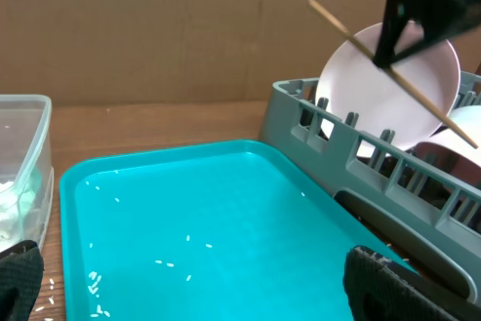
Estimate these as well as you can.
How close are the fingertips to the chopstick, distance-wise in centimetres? 34.1
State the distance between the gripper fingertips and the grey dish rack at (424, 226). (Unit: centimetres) 31.1
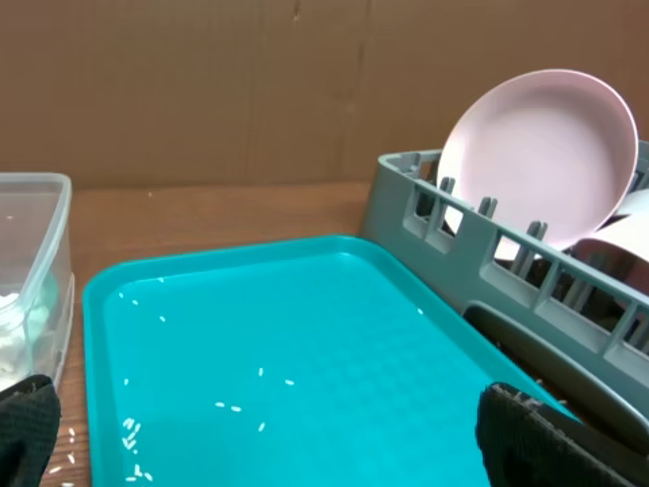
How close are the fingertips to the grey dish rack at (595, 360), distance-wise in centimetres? 31.1
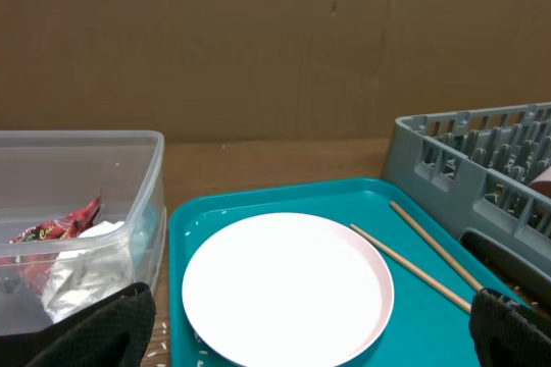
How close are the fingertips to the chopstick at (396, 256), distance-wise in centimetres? 28.2
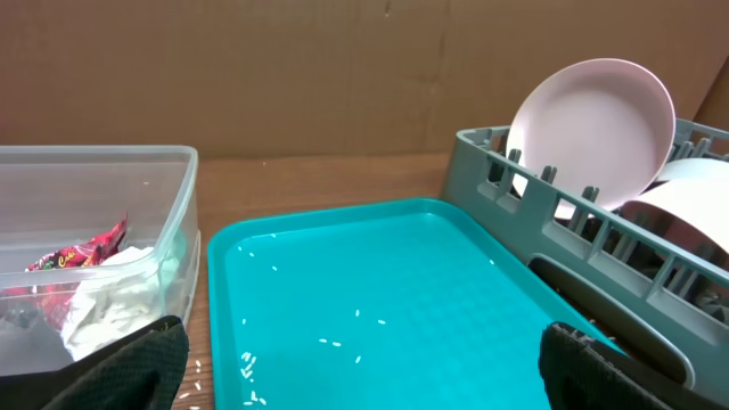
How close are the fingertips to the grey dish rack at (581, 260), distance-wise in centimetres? 31.8
